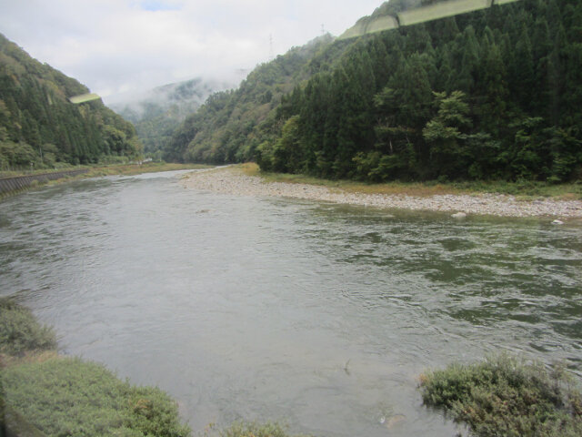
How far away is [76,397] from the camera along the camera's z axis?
4570mm

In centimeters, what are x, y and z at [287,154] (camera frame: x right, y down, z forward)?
(-41, -834, 4822)

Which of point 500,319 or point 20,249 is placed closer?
point 500,319

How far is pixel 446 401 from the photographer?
523 cm

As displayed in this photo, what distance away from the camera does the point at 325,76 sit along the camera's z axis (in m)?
45.4

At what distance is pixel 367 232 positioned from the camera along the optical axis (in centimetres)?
1725

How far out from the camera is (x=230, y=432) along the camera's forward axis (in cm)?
441

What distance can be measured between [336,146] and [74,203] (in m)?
24.5

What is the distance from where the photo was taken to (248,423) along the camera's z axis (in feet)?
15.5

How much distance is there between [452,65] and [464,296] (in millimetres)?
26624

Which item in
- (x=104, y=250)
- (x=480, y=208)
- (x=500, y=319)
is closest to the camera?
(x=500, y=319)

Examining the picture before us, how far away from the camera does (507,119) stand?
25344 millimetres

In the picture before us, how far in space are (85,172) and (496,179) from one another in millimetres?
66343

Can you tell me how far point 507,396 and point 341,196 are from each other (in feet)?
82.4

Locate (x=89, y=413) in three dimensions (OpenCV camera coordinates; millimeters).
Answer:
(-2291, 2218, 4215)

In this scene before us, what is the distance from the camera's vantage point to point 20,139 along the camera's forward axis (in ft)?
201

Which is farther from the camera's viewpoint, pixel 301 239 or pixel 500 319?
pixel 301 239

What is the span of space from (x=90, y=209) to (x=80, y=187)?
22718 mm

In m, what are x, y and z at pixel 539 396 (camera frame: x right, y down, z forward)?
(3.16, 2.26, 4.71)

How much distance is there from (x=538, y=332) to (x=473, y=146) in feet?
70.2

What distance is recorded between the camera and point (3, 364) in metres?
5.30

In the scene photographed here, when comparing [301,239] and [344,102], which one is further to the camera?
[344,102]

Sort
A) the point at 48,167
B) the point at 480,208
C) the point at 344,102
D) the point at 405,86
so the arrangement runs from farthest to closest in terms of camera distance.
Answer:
the point at 48,167
the point at 344,102
the point at 405,86
the point at 480,208
